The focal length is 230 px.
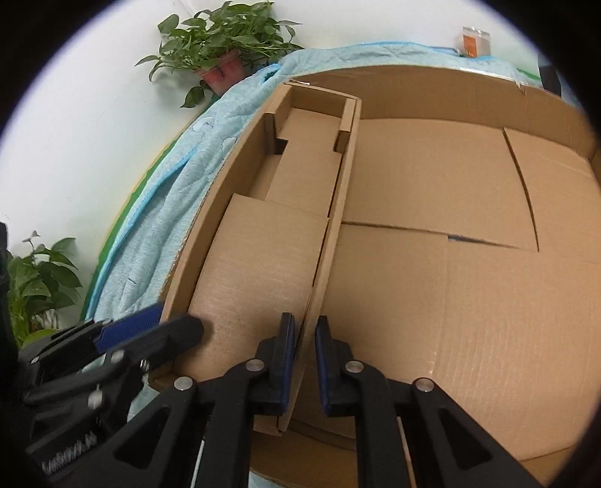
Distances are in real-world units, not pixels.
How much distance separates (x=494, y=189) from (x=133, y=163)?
2.900 ft

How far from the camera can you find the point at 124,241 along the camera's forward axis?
360 millimetres

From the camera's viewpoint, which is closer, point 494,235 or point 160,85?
point 494,235

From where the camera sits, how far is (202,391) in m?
0.065

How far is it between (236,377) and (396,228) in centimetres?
17.6

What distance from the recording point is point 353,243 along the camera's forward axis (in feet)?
0.657

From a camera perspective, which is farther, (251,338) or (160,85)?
(160,85)

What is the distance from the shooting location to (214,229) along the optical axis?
0.468ft

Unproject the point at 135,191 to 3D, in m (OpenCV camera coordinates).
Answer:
(-0.554, -0.227, 0.598)

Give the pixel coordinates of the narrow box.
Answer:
[300, 168]

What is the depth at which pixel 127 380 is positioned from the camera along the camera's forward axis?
0.219 ft

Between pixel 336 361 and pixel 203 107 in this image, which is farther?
pixel 203 107

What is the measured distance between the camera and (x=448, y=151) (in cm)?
20.6

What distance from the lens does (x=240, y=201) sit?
15.1 centimetres

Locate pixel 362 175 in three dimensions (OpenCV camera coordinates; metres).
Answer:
(0.064, -0.091, 0.233)

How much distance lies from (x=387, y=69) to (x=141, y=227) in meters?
0.484

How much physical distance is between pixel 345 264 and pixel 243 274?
3.59 inches

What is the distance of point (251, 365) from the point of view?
74 millimetres
